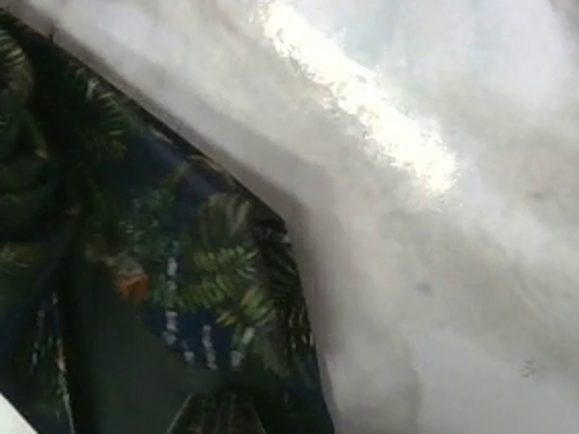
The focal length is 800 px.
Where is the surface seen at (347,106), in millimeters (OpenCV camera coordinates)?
(9, -17, 126)

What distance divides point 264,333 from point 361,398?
22 mm

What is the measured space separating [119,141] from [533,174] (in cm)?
6.7

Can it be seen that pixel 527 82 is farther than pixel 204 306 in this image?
No

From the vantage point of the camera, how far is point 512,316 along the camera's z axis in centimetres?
12.2

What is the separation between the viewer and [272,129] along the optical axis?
0.435 feet

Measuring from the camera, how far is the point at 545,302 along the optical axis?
0.120 m

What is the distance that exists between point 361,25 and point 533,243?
41 millimetres

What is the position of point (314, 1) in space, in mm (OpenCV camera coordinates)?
(4, -32, 124)

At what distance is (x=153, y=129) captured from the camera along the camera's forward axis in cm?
13.7

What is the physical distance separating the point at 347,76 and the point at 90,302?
0.063m

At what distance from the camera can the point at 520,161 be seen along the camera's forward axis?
0.116 m

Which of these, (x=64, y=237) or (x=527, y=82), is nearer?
(x=527, y=82)

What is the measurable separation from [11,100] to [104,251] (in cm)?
3.4

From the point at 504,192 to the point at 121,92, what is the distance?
6.7cm

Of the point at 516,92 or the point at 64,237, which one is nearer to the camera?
the point at 516,92

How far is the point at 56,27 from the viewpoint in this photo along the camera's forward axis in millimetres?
147

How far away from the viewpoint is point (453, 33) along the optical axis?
4.58 inches

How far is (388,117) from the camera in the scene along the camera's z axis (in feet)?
0.405

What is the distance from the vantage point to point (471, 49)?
11.6 centimetres

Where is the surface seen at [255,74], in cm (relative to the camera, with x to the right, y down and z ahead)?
(-0.6, -2.3, 13.2)
